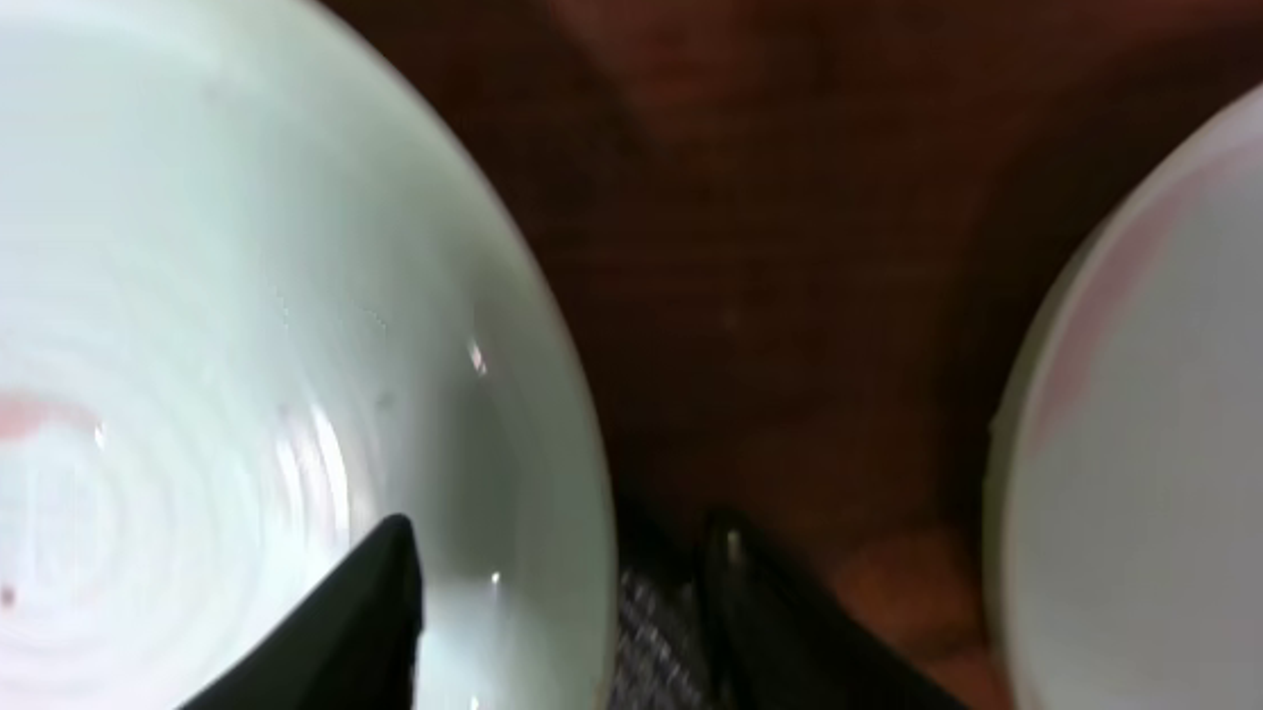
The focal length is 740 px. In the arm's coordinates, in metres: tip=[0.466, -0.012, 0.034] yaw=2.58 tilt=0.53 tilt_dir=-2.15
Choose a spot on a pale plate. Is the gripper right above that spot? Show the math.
Pale plate: pixel (196, 348)
Where the gripper would land: (538, 543)
Offset right in the picture ≈ -0.053 m
Offset up in the picture ≈ 0.028 m
Picture right, in the arm's axes = (cos(yaw), sin(yaw)) = (cos(2.58), sin(2.58)) = (-0.846, 0.533)
Picture up, in the arm's axes = (-sin(yaw), cos(yaw)) = (-0.533, -0.846)
Move = offset right * picture right + offset up * picture up = -0.053 * (-0.846, 0.533) + 0.028 * (-0.533, -0.846) = (0.030, -0.052) m
Target = tip + move = (0.466, -0.012) + (0.030, -0.052) = (0.496, -0.064) m
Distance to move = sqrt(0.030^2 + (-0.052)^2) = 0.060 m
Lined up (within 0.02 m)? 0.060 >= 0.02, so no
